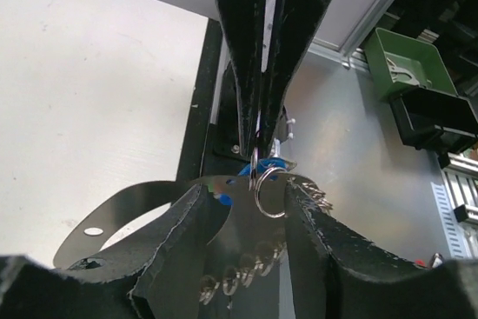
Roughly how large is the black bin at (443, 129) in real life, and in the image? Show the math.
True size ≈ 15.0 cm
Opposite edges: (421, 87), (450, 152)
Size in the image = √((450 - 421)² + (152 - 87)²) = 71 px
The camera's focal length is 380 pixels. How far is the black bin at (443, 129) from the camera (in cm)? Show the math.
Distance = focal length × true size / size in the image = 380 × 15.0 / 71 = 80.3 cm
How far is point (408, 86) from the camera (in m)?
0.799
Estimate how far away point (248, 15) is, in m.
0.123
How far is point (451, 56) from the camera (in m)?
1.876
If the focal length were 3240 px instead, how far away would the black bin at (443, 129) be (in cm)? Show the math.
Distance = focal length × true size / size in the image = 3240 × 15.0 / 71 = 684.5 cm
